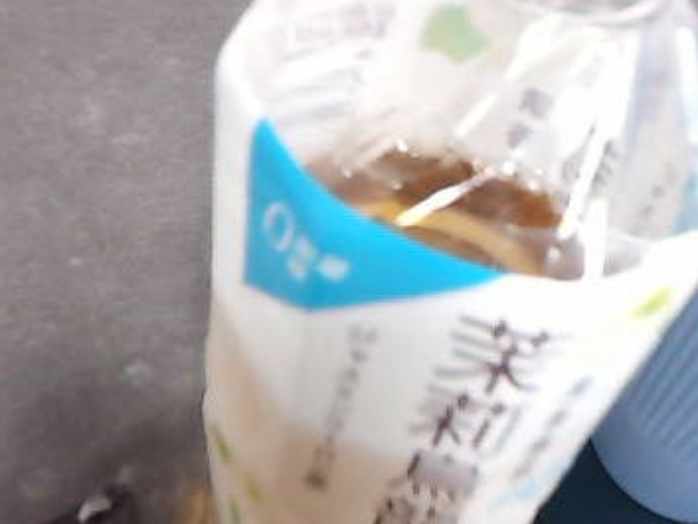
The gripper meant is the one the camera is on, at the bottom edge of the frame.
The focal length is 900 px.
Where does the upright jasmine tea bottle located at column 439, row 410 lie vertically with respect to the gripper's line of approach, according to the wrist camera?
A: 0.022 meters up
B: 0.022 meters down
Answer:
A
What's the distance from my viewpoint to the upright jasmine tea bottle located at column 439, row 410?
A: 0.104 meters
B: 0.205 meters
C: 0.052 meters
Answer:
A
